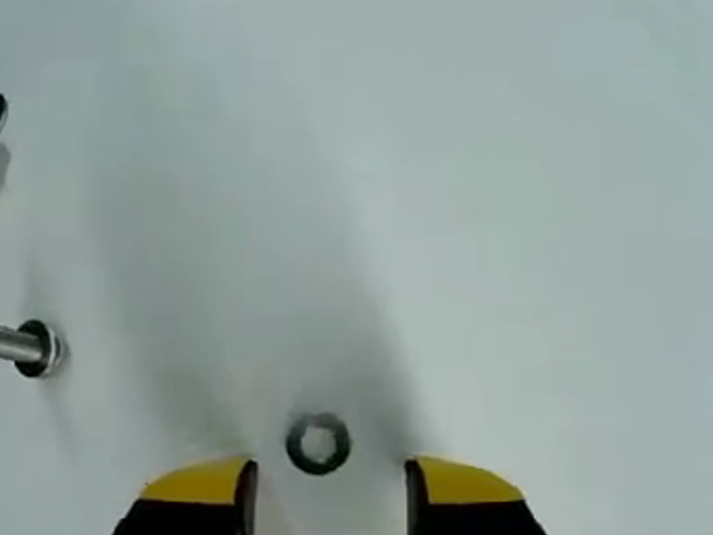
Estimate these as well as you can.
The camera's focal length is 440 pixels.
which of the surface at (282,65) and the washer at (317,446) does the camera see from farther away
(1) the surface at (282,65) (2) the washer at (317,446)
(1)
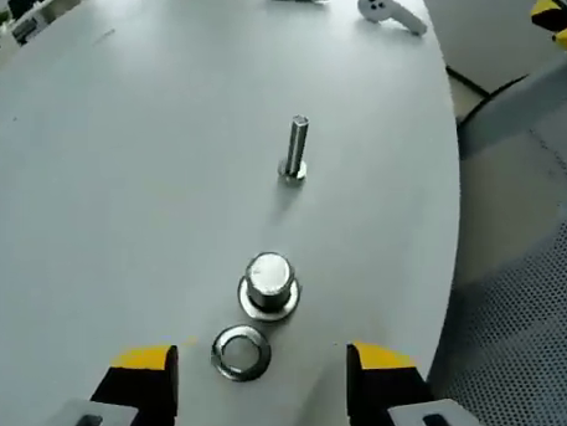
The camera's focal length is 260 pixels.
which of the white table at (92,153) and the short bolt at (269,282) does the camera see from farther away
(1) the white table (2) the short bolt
(1)
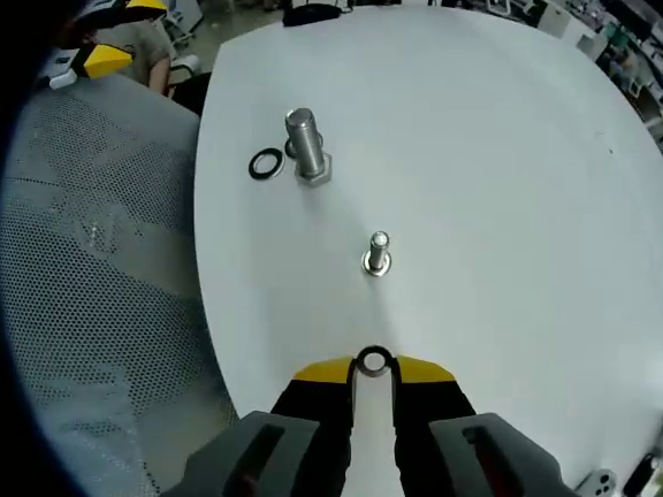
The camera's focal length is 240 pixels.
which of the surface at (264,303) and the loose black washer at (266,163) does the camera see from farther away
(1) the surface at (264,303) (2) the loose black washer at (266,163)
(2)
